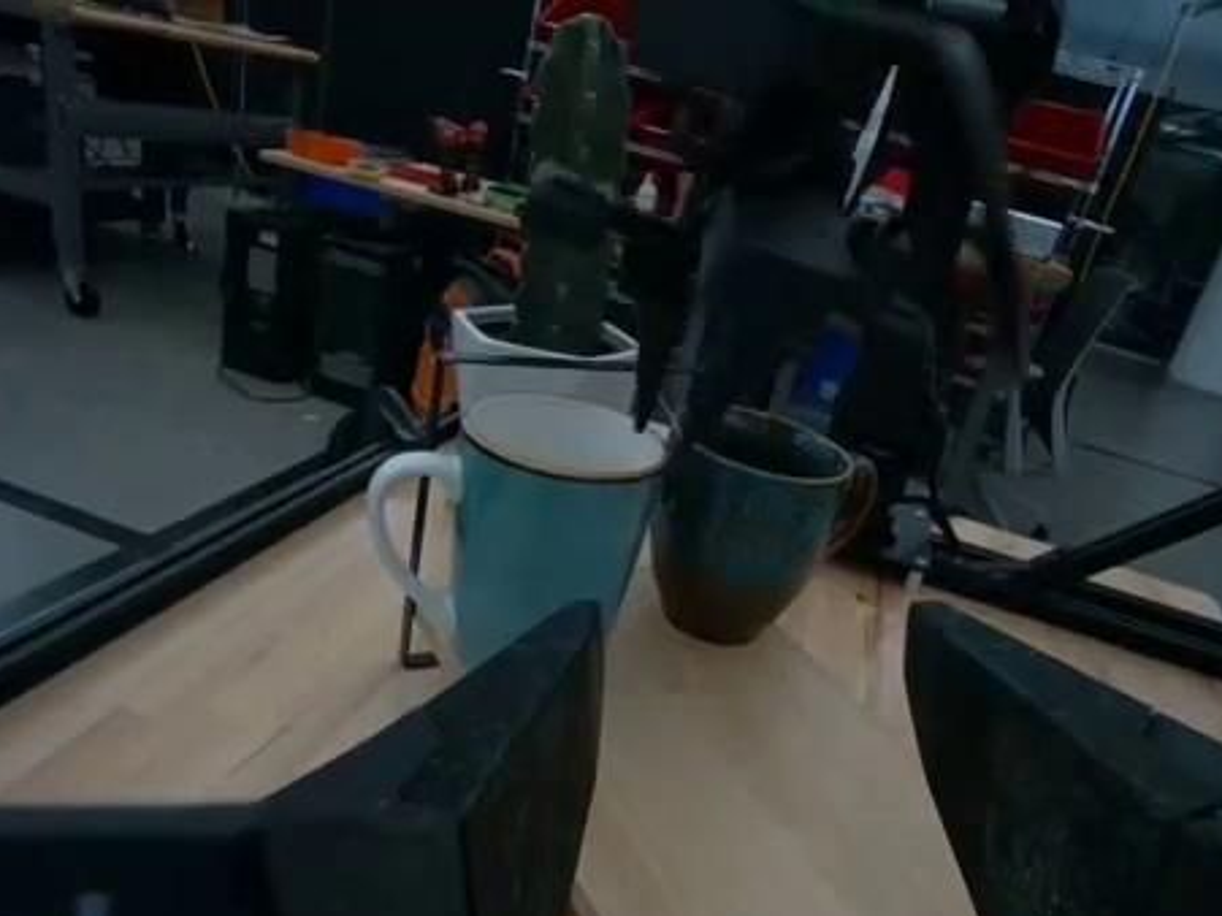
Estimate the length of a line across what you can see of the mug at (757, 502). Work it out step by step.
Real span ≈ 12.9 cm
Edges: (665, 606), (819, 435)
Apparent span = √((819 - 665)² + (606 - 435)²) = 230 px
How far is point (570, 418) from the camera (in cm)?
41.1
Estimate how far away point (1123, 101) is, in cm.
399.7
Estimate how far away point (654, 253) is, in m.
0.35
